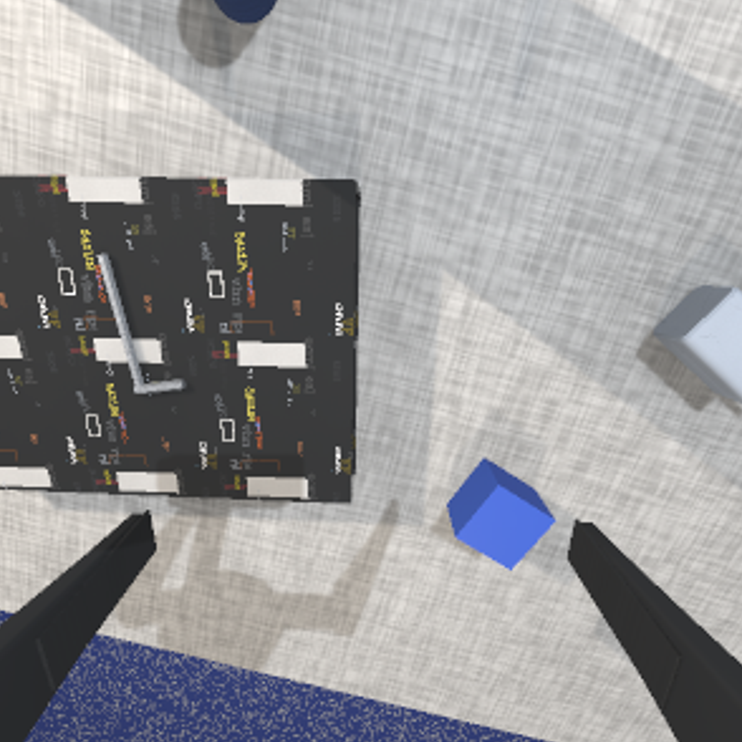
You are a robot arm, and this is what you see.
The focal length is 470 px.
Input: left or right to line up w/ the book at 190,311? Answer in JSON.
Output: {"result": "left"}
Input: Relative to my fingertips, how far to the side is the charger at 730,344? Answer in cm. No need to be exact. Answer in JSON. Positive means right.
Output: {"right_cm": 16}
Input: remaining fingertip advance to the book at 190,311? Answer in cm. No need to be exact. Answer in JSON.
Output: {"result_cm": 11}
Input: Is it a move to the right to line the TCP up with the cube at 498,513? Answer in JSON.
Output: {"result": true}
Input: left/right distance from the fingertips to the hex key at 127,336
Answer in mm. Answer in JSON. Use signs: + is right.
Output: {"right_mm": -105}
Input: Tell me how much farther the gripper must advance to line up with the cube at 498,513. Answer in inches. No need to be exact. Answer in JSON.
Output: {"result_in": 4}
